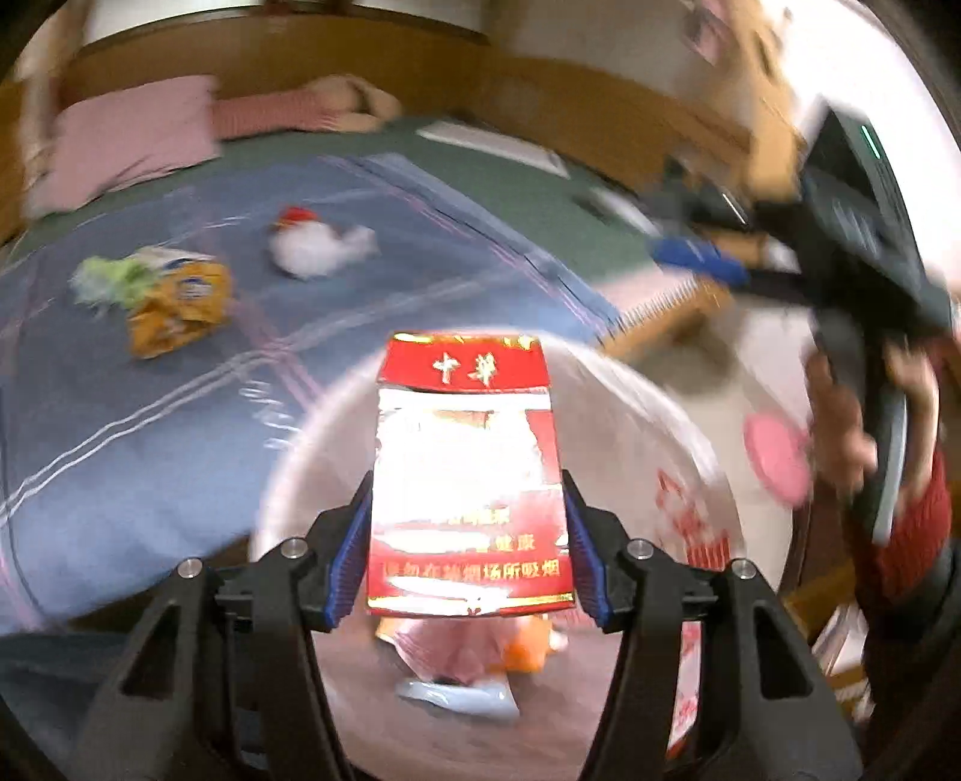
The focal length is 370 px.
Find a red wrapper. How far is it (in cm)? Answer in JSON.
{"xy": [468, 530], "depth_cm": 9.2}
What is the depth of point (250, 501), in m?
0.205
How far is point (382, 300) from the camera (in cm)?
36.6
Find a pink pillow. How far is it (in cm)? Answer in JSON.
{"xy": [295, 109], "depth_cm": 81.4}
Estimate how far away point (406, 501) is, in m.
0.095
